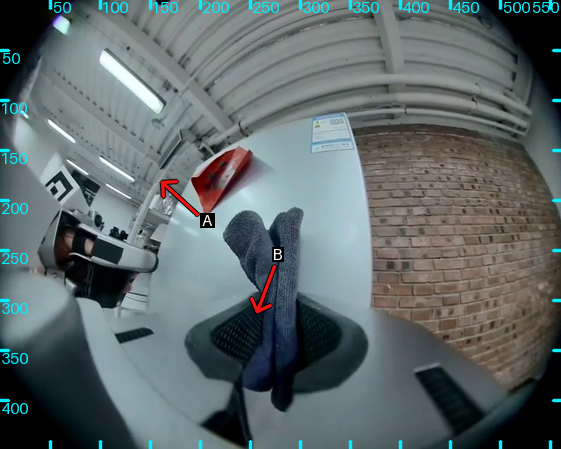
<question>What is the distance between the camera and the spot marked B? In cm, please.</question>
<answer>8.4cm</answer>
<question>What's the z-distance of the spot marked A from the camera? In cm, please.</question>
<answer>88.3cm</answer>
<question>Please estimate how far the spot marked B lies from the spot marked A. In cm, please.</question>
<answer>134.3cm</answer>
